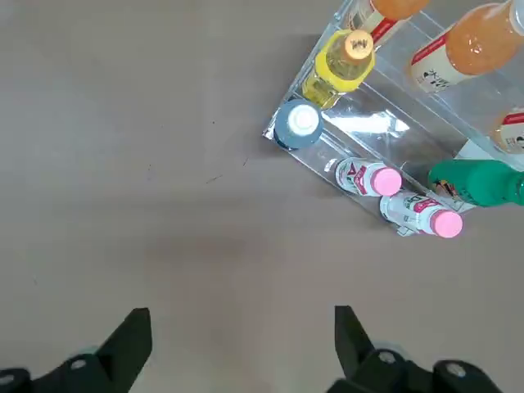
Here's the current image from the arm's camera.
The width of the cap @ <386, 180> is 0.04 m.
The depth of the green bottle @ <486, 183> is 0.41 m.
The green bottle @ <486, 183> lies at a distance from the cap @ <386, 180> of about 0.12 m.
